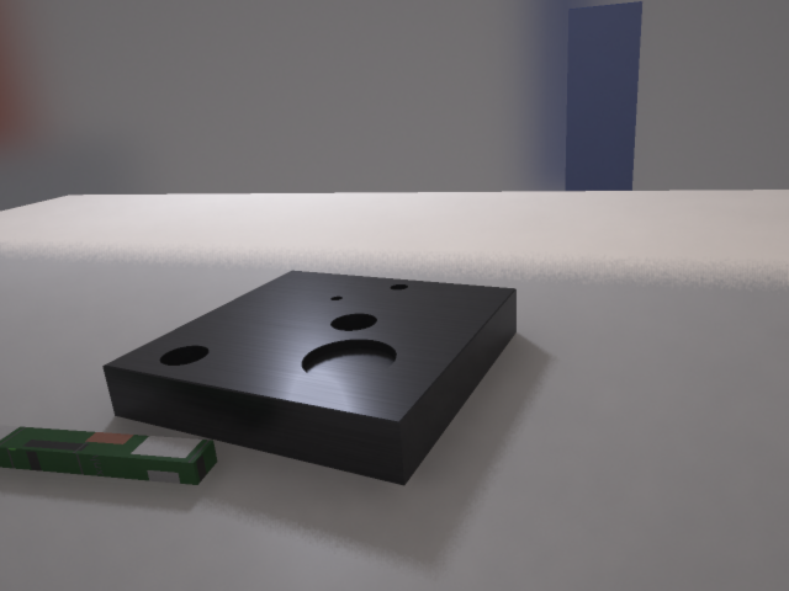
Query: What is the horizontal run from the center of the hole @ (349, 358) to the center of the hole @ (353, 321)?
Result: 3 cm
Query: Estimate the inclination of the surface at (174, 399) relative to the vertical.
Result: 0°
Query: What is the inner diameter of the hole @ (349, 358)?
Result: 3 cm
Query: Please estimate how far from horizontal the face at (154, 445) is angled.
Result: 0°
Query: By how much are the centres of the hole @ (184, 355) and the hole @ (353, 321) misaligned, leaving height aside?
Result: 7 cm
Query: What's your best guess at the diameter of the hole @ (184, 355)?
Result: 2 cm
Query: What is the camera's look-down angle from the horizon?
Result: 19°
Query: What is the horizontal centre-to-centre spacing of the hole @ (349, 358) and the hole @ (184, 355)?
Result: 6 cm
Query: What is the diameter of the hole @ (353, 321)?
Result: 2 cm
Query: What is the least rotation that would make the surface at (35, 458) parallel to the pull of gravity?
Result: 0°
